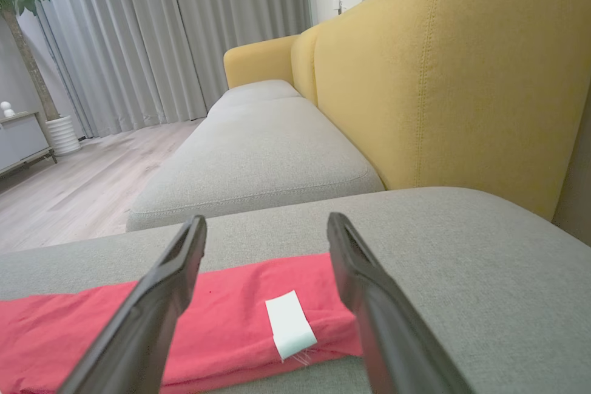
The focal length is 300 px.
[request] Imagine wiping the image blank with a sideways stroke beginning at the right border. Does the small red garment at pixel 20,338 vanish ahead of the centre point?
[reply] no
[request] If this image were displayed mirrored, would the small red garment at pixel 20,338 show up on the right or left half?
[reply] right
